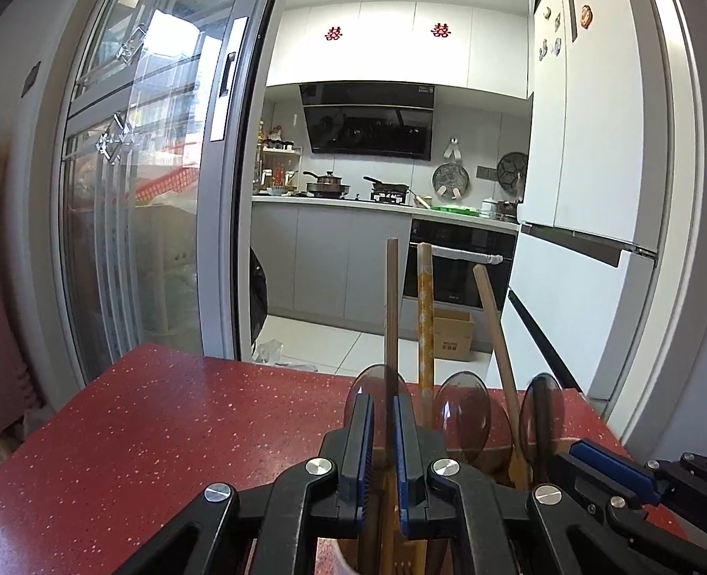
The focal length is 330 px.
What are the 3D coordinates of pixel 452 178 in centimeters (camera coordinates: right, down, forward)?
(65.6, -75.6, 207.6)

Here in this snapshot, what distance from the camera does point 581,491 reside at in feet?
0.304

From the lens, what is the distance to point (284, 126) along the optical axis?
2283 mm

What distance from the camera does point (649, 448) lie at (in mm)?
288

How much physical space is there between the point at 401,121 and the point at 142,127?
1900 mm

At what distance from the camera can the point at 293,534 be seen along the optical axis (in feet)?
0.168

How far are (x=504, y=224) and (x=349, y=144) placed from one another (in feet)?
4.014

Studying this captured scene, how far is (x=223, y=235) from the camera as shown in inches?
18.14

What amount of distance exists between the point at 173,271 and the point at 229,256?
26.1 centimetres

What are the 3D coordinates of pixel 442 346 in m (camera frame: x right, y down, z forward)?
(0.473, 0.316, 1.691)

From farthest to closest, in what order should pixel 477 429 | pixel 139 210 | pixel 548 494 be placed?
pixel 139 210, pixel 477 429, pixel 548 494

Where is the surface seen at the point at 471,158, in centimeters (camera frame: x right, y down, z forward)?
(78.3, -89.9, 201.8)

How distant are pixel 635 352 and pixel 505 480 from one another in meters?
0.461

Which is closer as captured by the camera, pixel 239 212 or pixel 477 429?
pixel 477 429

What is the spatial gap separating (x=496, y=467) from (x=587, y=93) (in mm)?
833

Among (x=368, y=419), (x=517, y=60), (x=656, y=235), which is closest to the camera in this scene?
(x=368, y=419)

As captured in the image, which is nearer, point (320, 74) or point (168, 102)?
point (168, 102)

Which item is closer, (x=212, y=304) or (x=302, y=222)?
(x=212, y=304)

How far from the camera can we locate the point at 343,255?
1913 mm

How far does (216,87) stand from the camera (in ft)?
1.335

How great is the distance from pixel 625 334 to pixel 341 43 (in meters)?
2.142

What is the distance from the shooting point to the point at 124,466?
0.769 feet

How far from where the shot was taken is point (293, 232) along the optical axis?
6.423 ft
